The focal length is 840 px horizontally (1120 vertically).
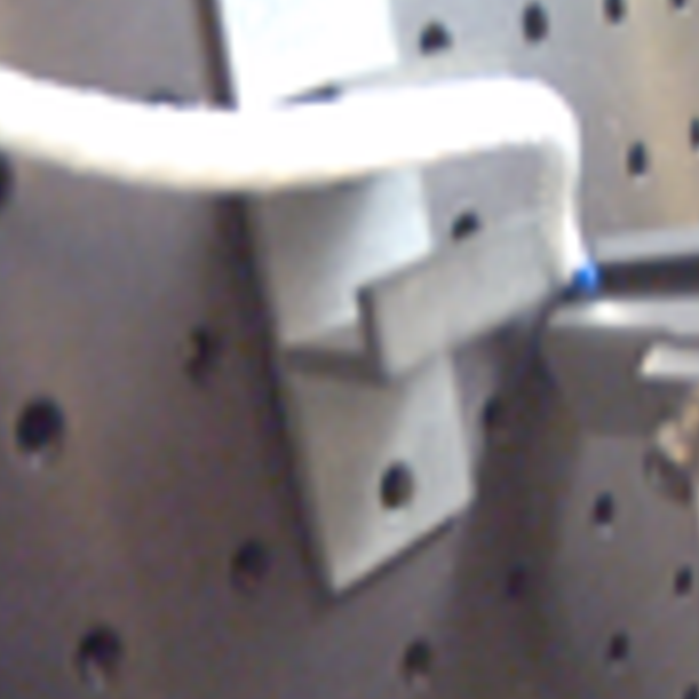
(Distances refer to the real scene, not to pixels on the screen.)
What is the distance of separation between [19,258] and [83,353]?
1.3 centimetres

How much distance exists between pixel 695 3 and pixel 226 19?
12.2cm

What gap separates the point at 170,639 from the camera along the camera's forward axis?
0.11 m

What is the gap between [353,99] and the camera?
9.5 cm

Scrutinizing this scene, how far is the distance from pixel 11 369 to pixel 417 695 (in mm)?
79

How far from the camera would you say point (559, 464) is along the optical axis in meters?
0.16

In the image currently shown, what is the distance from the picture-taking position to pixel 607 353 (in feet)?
0.41

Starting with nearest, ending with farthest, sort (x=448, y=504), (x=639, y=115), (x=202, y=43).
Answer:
(x=202, y=43) < (x=448, y=504) < (x=639, y=115)

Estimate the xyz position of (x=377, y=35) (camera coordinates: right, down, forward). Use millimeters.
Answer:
(4, -37, 127)

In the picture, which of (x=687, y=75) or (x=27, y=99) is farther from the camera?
(x=687, y=75)

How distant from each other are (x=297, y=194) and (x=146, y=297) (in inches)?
0.96

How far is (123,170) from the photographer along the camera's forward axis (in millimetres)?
91

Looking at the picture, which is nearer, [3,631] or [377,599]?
[3,631]

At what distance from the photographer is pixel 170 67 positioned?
0.11 m

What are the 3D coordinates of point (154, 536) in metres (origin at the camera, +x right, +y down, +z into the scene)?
(-0.027, 0.019, 0.113)

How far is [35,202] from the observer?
0.10 metres

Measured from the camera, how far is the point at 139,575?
0.11m

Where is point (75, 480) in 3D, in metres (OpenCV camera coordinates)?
(-0.036, 0.013, 0.106)

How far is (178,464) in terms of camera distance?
115 mm

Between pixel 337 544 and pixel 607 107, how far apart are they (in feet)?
0.29

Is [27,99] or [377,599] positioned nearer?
[27,99]

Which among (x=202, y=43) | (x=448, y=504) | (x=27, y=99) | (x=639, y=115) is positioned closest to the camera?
(x=27, y=99)

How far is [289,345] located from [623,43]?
0.09 metres
